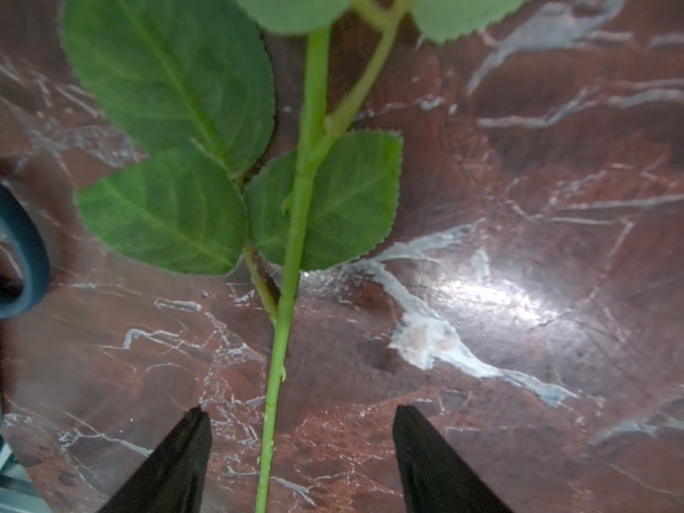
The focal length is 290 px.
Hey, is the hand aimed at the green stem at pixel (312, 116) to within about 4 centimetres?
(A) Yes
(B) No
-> (B)
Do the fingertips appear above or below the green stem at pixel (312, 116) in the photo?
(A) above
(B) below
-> (B)
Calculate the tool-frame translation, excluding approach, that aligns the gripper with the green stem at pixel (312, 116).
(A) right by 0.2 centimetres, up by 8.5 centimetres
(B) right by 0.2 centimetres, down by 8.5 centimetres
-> (A)
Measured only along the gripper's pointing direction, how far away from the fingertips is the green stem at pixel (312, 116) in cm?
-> 0.9 centimetres
